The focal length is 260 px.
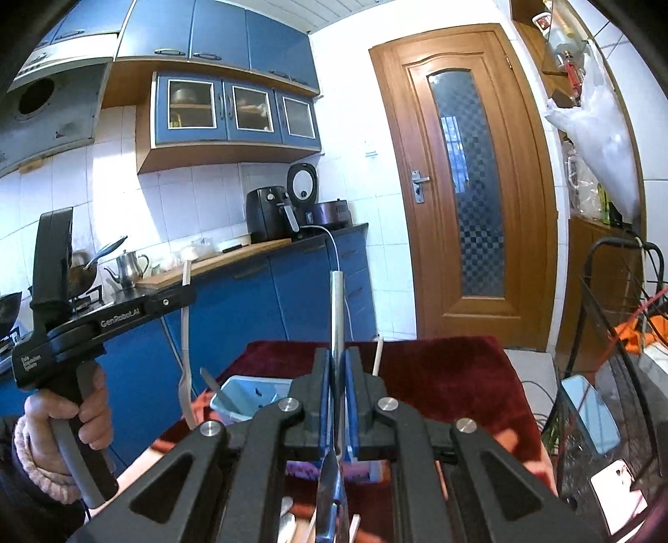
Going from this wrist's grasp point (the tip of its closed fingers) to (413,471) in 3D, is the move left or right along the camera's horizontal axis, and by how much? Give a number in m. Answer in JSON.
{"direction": "right", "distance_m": 0.018}

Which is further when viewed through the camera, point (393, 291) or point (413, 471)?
point (393, 291)

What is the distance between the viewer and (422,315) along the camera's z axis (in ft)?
4.956

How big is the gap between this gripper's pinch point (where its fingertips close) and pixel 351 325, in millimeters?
1381

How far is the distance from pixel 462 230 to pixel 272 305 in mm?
1027

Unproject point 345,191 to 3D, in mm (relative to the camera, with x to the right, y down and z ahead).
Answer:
(67, -623, 1550)

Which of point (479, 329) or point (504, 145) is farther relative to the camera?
point (479, 329)

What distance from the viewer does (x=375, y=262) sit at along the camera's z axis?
160.8 centimetres

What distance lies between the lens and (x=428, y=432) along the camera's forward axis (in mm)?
65

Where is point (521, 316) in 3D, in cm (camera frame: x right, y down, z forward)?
(103.8, 15.1, 114.6)

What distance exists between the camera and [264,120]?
111.3 cm

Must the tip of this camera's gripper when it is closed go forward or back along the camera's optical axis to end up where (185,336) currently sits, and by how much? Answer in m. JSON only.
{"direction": "forward", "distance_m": 0.077}

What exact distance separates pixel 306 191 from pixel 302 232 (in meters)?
0.407

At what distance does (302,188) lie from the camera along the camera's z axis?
5.008 feet

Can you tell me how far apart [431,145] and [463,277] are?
2.447 feet

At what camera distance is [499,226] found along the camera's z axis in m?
1.099

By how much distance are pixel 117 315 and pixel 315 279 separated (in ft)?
3.630

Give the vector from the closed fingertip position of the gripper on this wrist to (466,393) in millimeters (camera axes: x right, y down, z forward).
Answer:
(200, 122, 202)

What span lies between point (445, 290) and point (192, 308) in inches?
49.85

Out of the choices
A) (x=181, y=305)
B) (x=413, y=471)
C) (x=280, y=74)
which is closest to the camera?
(x=413, y=471)

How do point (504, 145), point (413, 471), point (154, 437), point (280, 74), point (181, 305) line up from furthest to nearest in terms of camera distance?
point (280, 74), point (504, 145), point (154, 437), point (181, 305), point (413, 471)

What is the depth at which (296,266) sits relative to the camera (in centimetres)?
110.7

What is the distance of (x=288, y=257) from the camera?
1.063 meters

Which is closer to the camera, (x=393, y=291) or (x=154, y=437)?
(x=154, y=437)

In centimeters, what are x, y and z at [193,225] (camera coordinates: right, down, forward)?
(-73.9, -33.7, 116.8)

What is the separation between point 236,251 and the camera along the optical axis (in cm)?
98.9

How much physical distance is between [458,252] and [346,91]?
121.7 centimetres
